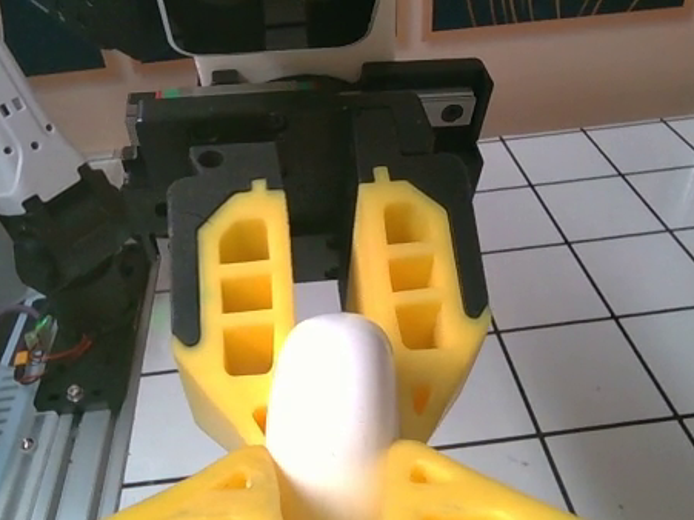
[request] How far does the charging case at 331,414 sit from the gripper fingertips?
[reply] 1.4 centimeters
